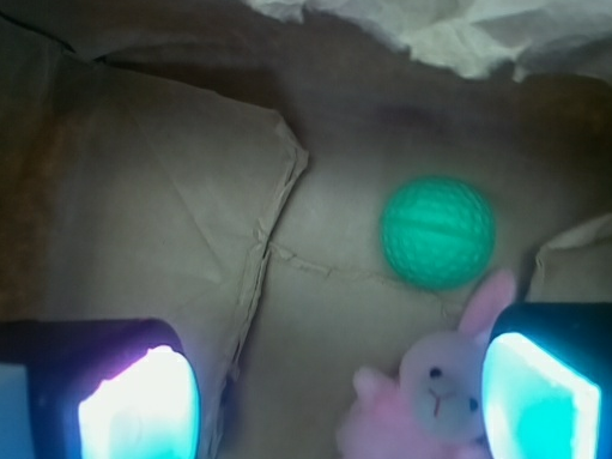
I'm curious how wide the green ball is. 1.4 in
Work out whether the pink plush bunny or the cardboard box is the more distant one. The cardboard box
